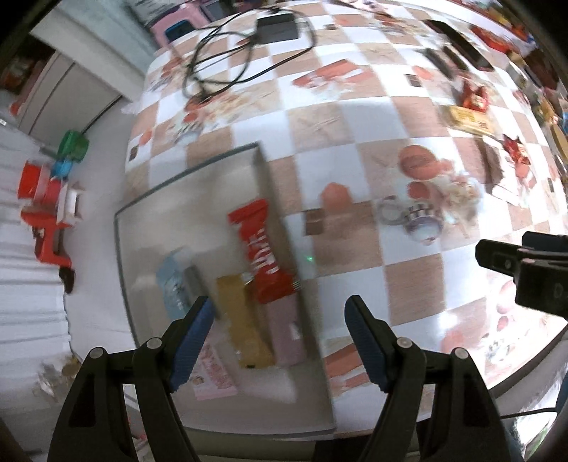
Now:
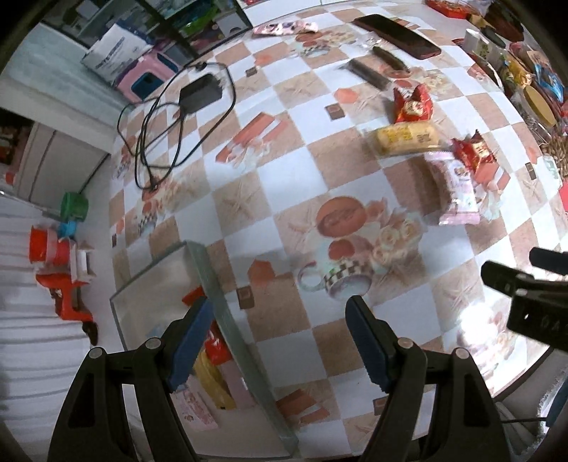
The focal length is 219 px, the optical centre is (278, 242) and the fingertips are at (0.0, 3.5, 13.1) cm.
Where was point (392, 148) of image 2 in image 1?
[461, 122]
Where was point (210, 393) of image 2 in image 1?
[238, 345]
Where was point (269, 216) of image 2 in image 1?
[351, 143]
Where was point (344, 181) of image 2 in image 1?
[422, 135]
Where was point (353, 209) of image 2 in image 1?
[429, 160]
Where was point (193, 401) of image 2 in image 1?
[209, 357]
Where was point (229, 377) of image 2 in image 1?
[275, 322]
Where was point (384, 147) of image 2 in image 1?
[455, 120]
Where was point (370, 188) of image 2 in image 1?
[442, 148]
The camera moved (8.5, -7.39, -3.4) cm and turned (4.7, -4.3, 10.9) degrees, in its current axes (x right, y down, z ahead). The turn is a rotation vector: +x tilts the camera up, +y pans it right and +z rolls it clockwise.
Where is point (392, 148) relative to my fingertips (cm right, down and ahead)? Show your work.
Same point in image 1: (461, 122)
Lens distortion: too large to triangulate
Estimated depth ≈ 19.6 cm
Right of the camera ≈ 12.2 cm
Down from the camera ≈ -10.1 cm
Offset = (right, down, depth) − fingertips = (12.2, -10.1, 19.6) − (0.0, 3.5, 13.1) = (12.2, -13.6, 6.5) cm
Between the fingers? no
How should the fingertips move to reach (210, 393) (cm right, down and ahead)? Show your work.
Same point in image 1: (238, 345)
Lens distortion: too large to triangulate
Estimated depth ≈ 22.5 cm
Right of the camera ≈ -8.8 cm
Down from the camera ≈ 19.7 cm
Offset = (right, down, depth) − fingertips = (-8.8, 19.7, 22.5) − (0.0, 3.5, 13.1) = (-8.8, 16.2, 9.4) cm
Between the fingers? no
